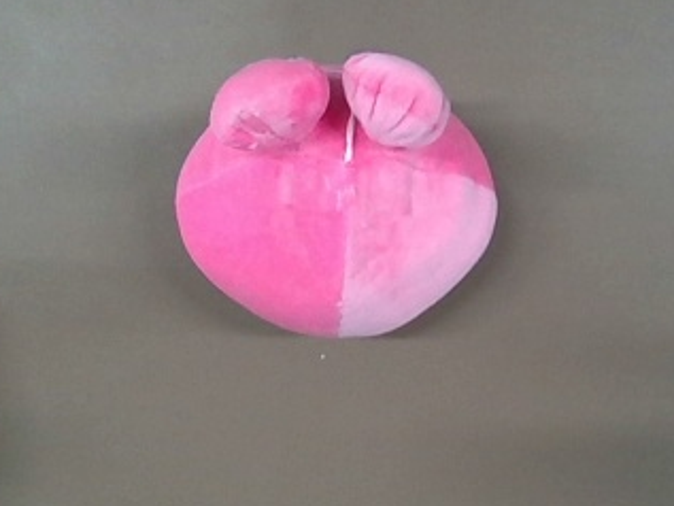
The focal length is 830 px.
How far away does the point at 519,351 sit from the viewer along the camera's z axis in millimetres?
566

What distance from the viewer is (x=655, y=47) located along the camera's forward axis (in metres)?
0.536

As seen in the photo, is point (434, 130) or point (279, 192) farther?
point (279, 192)

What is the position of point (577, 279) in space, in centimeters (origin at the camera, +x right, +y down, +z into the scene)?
(16.4, 1.8, 55.8)

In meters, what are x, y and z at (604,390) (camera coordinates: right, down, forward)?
(0.186, 0.096, 0.566)

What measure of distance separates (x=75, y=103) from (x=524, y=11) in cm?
30.4

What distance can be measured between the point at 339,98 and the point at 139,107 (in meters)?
0.189

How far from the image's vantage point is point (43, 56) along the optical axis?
55.8 cm

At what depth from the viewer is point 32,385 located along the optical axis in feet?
1.932

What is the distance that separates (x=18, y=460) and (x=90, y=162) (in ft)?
0.738

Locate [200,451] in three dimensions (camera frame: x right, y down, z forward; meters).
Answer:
(-0.098, 0.143, 0.588)

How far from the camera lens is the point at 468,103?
1.794ft

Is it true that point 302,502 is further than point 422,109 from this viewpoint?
Yes

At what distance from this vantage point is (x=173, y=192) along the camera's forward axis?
1.854 ft

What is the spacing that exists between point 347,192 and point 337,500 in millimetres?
263

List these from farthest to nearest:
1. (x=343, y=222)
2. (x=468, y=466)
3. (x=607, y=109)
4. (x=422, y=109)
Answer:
(x=468, y=466) → (x=607, y=109) → (x=343, y=222) → (x=422, y=109)

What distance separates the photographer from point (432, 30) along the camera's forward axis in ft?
1.779

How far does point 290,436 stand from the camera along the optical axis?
583 mm

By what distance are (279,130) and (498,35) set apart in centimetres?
20.9

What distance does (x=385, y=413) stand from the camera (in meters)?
0.577

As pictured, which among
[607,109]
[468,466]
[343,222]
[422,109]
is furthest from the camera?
[468,466]

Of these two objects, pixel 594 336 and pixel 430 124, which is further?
pixel 594 336

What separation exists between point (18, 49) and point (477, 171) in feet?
1.045
